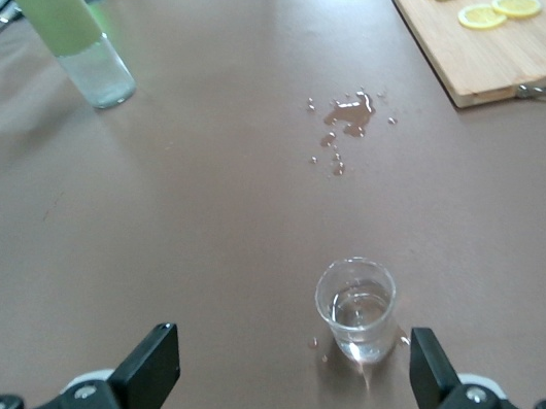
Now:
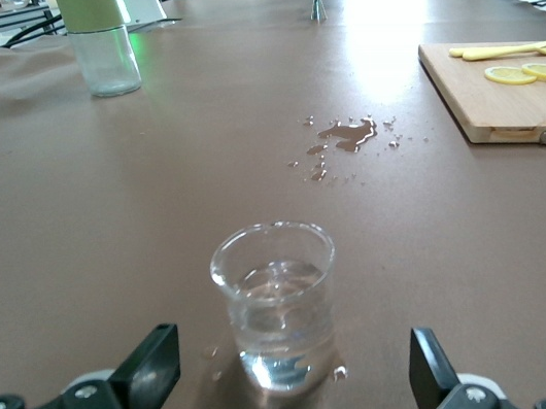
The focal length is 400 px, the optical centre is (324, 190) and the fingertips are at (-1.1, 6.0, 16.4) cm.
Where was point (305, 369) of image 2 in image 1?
[380, 346]
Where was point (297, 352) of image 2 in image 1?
[373, 338]
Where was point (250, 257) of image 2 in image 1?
[334, 284]
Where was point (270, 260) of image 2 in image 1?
[346, 282]
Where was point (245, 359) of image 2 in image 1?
[342, 344]
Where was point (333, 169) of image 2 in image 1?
[348, 160]
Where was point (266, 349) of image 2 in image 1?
[356, 340]
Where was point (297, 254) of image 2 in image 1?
[364, 275]
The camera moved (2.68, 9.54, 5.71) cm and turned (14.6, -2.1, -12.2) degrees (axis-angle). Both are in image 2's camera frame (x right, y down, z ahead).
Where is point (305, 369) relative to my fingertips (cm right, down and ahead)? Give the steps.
In image 1: (380, 346)
Lens distortion: small
With the camera's turn undone = (380, 346) rotated by (-14.6, 2.1, 12.2) degrees = (353, 492)
Shift in y = 492 - 369 = 123 px
Pixels from centre = 492 - 190 = 302 px
Depth = (focal length × move down - pixels from centre × move ahead) / shift = (400 × 9.54 - 302 × 5.71) / 123 = (3816 - 1724.42) / 123 = 2091.58 / 123 = 17.0 cm
Right of the camera = (x - centre x) × depth / focal length = (305 - 324) × 17.0 / 400 = -0.8 cm
Down from the camera = (y - centre y) × depth / focal length = (369 - 190) × 17.0 / 400 = 7.6 cm
Offset = (right, down, depth) - fingertips = (-0.8, 7.6, 17.0) - (-1.1, 6.0, 16.4) = (0.3, 1.6, 0.6) cm
Between the fingers? no
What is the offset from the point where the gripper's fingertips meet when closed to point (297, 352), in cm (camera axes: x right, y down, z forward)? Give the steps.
In image 1: (373, 338)
Lens distortion: small
With the camera's turn undone = (373, 338) rotated by (-14.6, 2.1, 12.2) degrees = (347, 480)
Shift in y = 480 - 352 = 128 px
Pixels from centre = 480 - 190 = 290 px
Depth = (focal length × move down - pixels from centre × move ahead) / shift = (400 × 9.54 - 290 × 5.71) / 128 = (3816 - 1655.9) / 128 = 2160.1 / 128 = 16.9 cm
Right of the camera = (x - centre x) × depth / focal length = (297 - 324) × 16.9 / 400 = -1.1 cm
Down from the camera = (y - centre y) × depth / focal length = (352 - 190) × 16.9 / 400 = 6.8 cm
Offset = (right, down, depth) - fingertips = (-1.1, 6.8, 16.9) - (-1.1, 6.0, 16.4) = (0.0, 0.8, 0.5) cm
Between the fingers? yes
